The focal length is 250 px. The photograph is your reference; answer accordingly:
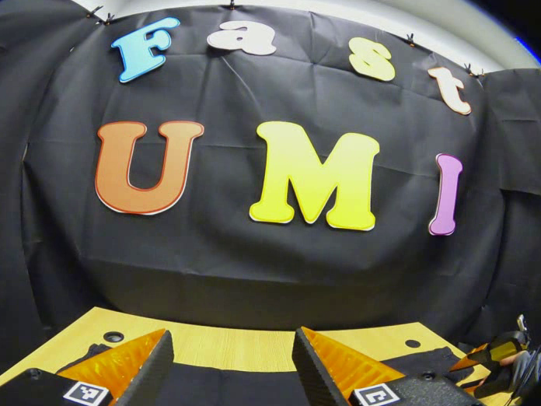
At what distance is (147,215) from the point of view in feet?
1.888

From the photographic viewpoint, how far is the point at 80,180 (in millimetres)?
551

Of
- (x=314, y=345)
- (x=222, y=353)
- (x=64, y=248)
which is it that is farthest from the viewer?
(x=64, y=248)

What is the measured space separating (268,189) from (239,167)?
9.5 centimetres

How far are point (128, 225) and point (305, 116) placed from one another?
1.870ft

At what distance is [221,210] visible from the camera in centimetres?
59.7

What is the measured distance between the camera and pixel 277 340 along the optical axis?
56.0 cm

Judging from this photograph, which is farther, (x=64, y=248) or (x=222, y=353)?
(x=64, y=248)

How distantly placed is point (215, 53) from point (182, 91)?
0.180m

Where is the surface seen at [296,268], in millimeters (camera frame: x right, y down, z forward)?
(69, 188, 612)

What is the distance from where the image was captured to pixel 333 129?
25.08 inches

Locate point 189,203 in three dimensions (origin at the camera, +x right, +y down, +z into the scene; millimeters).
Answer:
(-199, -2, 590)

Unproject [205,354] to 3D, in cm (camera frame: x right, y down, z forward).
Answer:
(-13.8, 38.0, 44.4)

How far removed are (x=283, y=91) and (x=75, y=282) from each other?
0.879 m

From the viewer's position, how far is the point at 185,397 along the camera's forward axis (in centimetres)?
27.5

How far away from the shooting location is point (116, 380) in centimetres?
6.0

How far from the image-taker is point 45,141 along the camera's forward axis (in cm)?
51.4

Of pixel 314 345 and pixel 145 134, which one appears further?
pixel 145 134

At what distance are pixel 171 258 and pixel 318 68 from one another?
2.434 feet

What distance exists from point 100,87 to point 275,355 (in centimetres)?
99.8

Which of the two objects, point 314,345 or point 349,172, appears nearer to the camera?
point 314,345

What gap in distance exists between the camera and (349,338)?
57.0 centimetres

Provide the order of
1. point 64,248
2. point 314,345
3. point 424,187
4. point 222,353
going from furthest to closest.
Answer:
point 424,187
point 64,248
point 222,353
point 314,345
